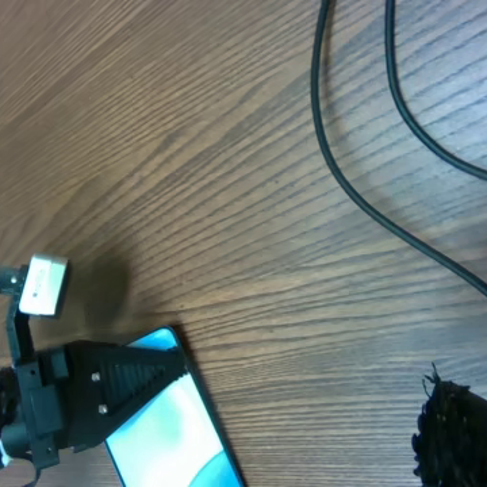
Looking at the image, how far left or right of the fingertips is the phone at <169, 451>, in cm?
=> 3.6 centimeters left.
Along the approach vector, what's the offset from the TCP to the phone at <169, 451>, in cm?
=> Approx. 16.6 centimeters.
